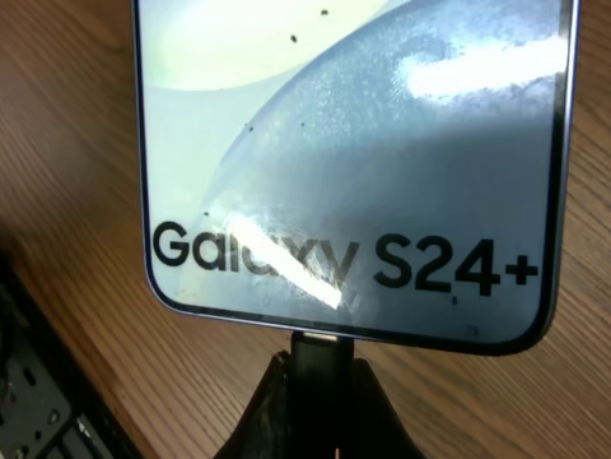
The spot at pixel column 13, row 38 or the spot at pixel column 554, row 406, farther from camera? Reply in plain English.
Of the pair the spot at pixel column 13, row 38 and the spot at pixel column 554, row 406, the one farther out is the spot at pixel column 13, row 38.
The spot at pixel column 483, row 244 or the spot at pixel column 441, row 371, farther from camera? Reply in plain English.
Of the pair the spot at pixel column 483, row 244 and the spot at pixel column 441, row 371, the one farther out is the spot at pixel column 441, row 371.
The spot at pixel column 490, row 346 or the spot at pixel column 575, row 126, farther from camera? Reply in plain English.
Of the pair the spot at pixel column 490, row 346 and the spot at pixel column 575, row 126, the one farther out is the spot at pixel column 575, row 126.
Tell me the distance from the viewpoint to the spot at pixel column 503, row 69. Reply in plain English.
The distance between the lens and the spot at pixel column 503, row 69 is 6.0 centimetres.
